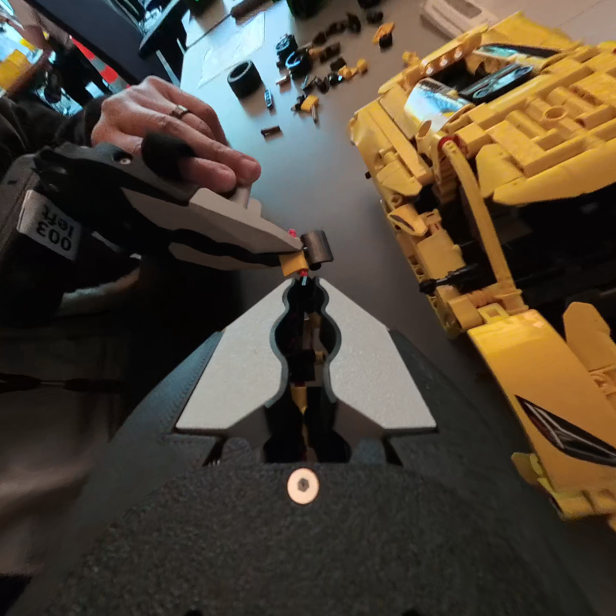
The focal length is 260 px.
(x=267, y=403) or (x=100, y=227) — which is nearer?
(x=267, y=403)

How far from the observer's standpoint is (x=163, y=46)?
0.701m

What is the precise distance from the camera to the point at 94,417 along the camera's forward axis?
0.241 m

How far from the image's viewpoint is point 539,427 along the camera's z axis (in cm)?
8.3

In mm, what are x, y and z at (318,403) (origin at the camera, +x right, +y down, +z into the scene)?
(5, 43, 115)

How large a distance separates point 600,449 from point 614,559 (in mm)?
60

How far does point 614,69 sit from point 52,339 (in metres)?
0.395

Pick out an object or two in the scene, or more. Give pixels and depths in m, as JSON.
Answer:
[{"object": "large yellow lego car", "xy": [500, 173], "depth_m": 0.099}, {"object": "grey table", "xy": [316, 186], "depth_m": 0.237}, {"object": "black tyre", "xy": [245, 78], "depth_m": 0.339}, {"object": "grey sleeve", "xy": [316, 248], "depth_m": 0.154}, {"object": "black beam assembly", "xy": [305, 360], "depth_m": 0.131}, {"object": "connector", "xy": [293, 265], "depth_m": 0.152}]

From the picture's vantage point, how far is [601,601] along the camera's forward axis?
0.094 meters

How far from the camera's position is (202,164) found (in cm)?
14.4

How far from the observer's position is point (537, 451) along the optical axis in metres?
0.082

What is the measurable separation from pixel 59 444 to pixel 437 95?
0.362m

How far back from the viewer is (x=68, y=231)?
6.94 inches

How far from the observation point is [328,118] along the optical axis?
0.877ft

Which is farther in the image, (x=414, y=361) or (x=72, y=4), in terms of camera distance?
(x=72, y=4)

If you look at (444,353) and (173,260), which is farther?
(173,260)

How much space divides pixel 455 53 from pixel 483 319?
161 mm

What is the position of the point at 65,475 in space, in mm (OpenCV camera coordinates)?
(-192, 133, 205)
